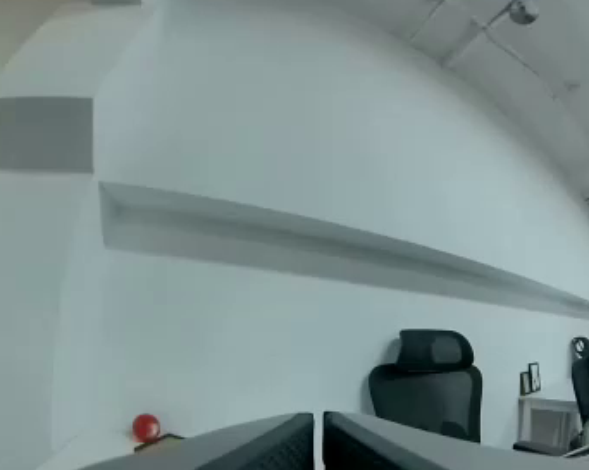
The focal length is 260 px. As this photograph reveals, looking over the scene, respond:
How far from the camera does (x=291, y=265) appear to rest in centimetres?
97.5

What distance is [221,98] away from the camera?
0.93 metres

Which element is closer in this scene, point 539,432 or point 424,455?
point 424,455

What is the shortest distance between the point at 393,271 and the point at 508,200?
1.03 meters

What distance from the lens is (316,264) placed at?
1.01 metres

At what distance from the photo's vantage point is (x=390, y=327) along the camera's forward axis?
3.297 feet

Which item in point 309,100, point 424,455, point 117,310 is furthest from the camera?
point 309,100

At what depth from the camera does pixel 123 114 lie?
78.2 cm

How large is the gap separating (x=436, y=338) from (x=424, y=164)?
0.81 m

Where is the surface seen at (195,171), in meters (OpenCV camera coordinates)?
(-0.308, -0.205, 0.809)

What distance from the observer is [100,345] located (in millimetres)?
677

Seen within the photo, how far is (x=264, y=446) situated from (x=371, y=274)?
1066 mm

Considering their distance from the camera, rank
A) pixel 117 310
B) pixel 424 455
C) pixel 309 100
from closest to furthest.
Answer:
pixel 424 455 → pixel 117 310 → pixel 309 100

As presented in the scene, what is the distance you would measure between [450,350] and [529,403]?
103.5cm

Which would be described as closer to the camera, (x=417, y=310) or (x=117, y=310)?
(x=117, y=310)

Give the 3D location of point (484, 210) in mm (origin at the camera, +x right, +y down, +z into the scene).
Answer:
(1027, -172, 1227)

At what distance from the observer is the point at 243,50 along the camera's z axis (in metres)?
1.06

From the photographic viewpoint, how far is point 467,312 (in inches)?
46.71

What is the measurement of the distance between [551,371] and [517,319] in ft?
2.47

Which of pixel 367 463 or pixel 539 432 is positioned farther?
pixel 539 432

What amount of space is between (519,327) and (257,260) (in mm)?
1764

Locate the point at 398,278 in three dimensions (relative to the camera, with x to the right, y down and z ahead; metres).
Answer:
(0.474, 0.186, 1.112)

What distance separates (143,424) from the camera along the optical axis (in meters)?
0.58
